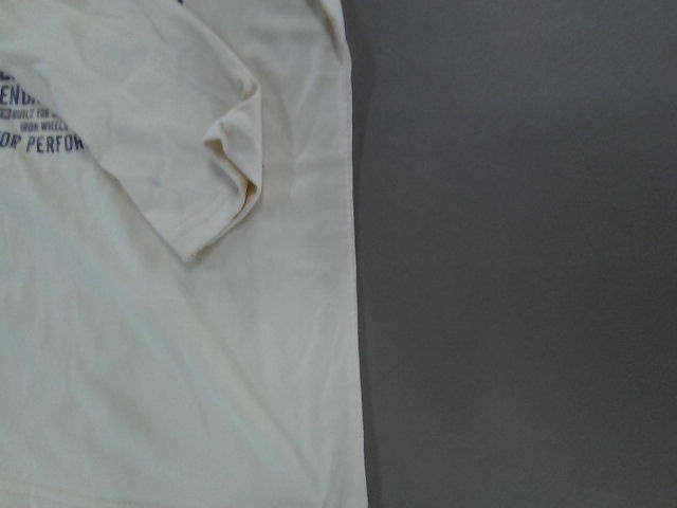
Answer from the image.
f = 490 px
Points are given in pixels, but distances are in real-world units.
**Question:** Please estimate how far point <294, 66> lies from point <482, 292>. Use a full sentence.
**Answer:** A string stretched from point <294, 66> to point <482, 292> would measure 14.5 centimetres.

**Question:** Estimate depth: point <49, 372>. Use a full sentence.
**Answer:** The range from the camera to point <49, 372> is 27.7 centimetres.

**Question:** What's the distance from my viewpoint to point <482, 292>? Use a full sentence.
**Answer:** From the viewpoint of this photo, point <482, 292> is 23.2 centimetres away.

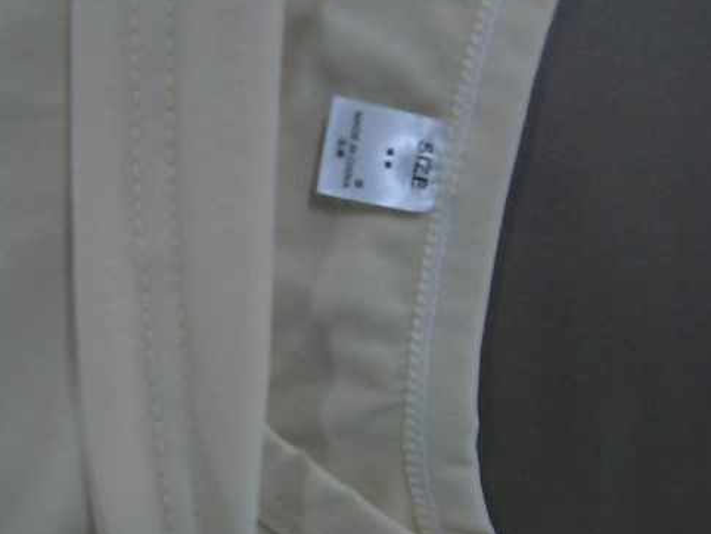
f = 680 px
**Question:** Please estimate how far point <450, 332> lies from point <491, 31>. Use a full sentence.
**Answer:** A string stretched from point <450, 332> to point <491, 31> would measure 6.5 centimetres.

**Question:** Estimate depth: point <441, 309>. Use a full sentence.
**Answer:** The range from the camera to point <441, 309> is 14.9 centimetres.

**Question:** What's the distance from my viewpoint to point <491, 31>? Use a full sentence.
**Answer:** From the viewpoint of this photo, point <491, 31> is 15.0 centimetres away.

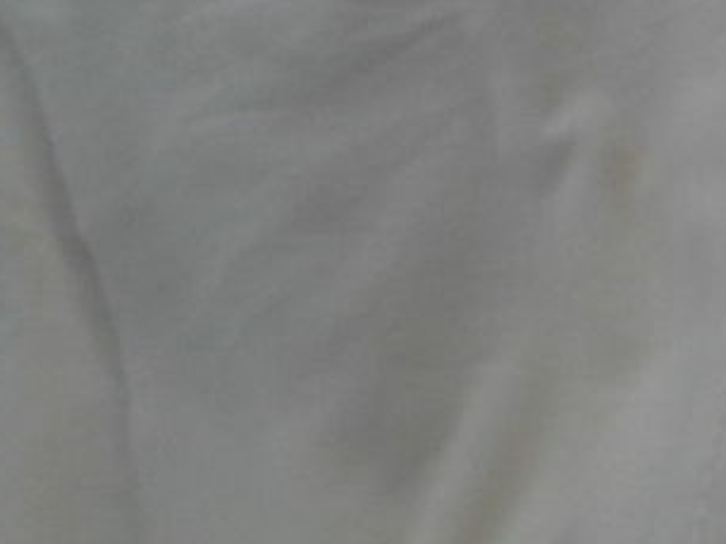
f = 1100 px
**Question:** Please estimate how far point <187, 292> lies from point <182, 258>. Use a full sentence.
**Answer:** A string stretched from point <187, 292> to point <182, 258> would measure 0.7 centimetres.

**Question:** Estimate depth: point <514, 235>. Use a full sentence.
**Answer:** The range from the camera to point <514, 235> is 21.9 centimetres.

**Question:** What's the distance from my viewpoint to point <230, 53>? Use a full sentence.
**Answer:** From the viewpoint of this photo, point <230, 53> is 24.2 centimetres away.

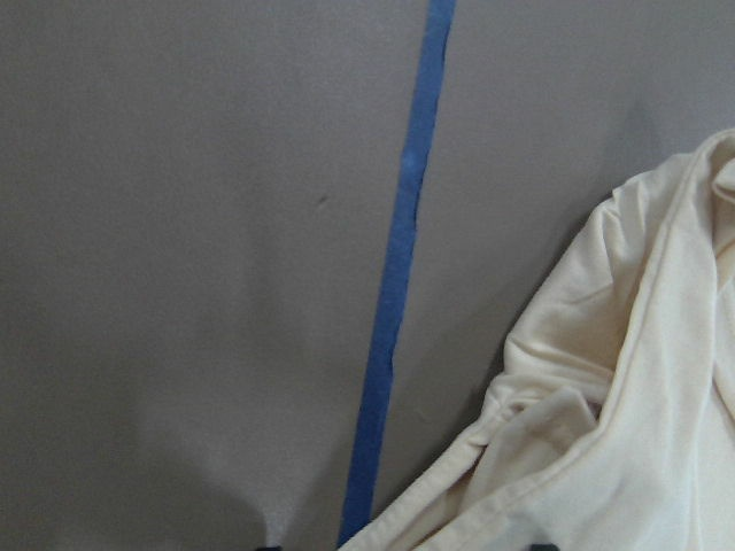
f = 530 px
**Question:** Please estimate how far point <40, 240> lies from point <97, 369>. Use a full sentence.
**Answer:** A string stretched from point <40, 240> to point <97, 369> would measure 3.2 centimetres.

**Question:** Estimate depth: point <97, 369>. Use a full sentence.
**Answer:** The range from the camera to point <97, 369> is 12.7 centimetres.

**Question:** What's the distance from my viewpoint to point <309, 168>? Use a full sentence.
**Answer:** From the viewpoint of this photo, point <309, 168> is 15.0 centimetres away.

